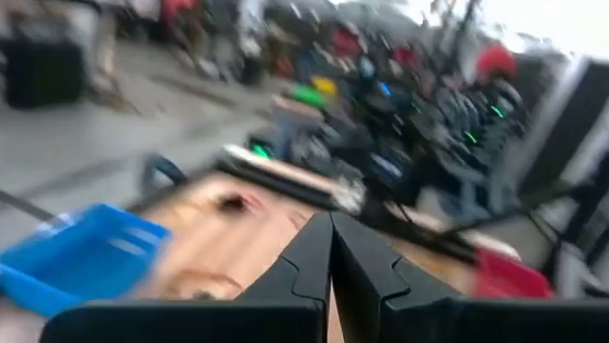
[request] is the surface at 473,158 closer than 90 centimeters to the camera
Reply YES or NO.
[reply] NO
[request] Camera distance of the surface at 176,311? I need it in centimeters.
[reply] 3.5 centimeters
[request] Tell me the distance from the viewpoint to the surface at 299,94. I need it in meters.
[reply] 1.975 meters
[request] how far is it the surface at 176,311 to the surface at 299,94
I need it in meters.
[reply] 1.989 meters
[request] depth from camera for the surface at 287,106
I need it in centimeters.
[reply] 182.5 centimeters
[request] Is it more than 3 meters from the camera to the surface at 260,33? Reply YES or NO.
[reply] YES
